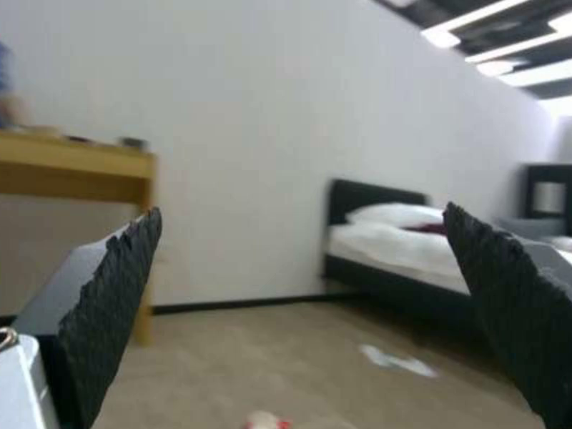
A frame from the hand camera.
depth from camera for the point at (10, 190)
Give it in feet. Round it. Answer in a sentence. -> The point at (10, 190) sits about 6 ft away.
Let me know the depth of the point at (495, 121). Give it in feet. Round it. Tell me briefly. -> 15 ft, roughly.
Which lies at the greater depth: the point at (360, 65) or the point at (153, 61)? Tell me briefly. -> Farther: the point at (360, 65)
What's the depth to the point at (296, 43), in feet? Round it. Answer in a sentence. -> It's 9 ft away.
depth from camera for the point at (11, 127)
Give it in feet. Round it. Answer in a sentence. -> It's roughly 5 ft from the lens.
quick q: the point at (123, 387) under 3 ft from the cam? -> No.
